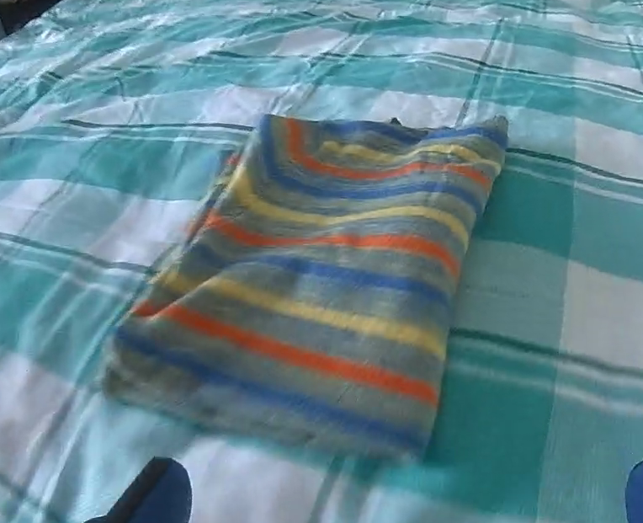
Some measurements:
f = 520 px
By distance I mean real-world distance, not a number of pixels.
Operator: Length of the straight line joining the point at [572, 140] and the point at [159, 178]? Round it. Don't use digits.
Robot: thirty-four centimetres
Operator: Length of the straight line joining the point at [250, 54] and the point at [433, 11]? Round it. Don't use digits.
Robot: twenty-six centimetres
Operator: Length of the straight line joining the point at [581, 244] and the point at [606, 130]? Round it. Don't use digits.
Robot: fifteen centimetres
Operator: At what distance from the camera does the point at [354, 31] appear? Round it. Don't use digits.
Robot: sixty-one centimetres
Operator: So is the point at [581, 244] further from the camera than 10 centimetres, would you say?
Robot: yes
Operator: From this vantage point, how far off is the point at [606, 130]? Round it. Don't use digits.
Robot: thirty-eight centimetres
